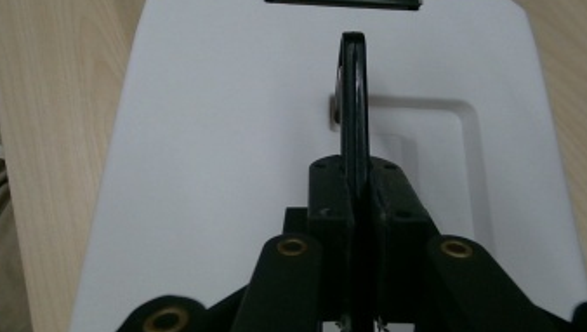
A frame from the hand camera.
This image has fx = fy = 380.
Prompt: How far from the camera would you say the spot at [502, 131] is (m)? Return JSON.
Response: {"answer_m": 0.136}

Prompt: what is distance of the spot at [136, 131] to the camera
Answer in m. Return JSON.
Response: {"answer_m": 0.135}

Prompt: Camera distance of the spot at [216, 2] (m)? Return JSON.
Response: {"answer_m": 0.164}

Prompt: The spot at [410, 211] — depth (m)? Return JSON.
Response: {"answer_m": 0.075}

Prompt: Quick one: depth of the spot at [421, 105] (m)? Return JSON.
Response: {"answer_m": 0.148}

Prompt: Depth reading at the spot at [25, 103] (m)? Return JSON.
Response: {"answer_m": 0.257}

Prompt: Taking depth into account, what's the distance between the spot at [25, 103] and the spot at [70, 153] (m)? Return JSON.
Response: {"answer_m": 0.053}

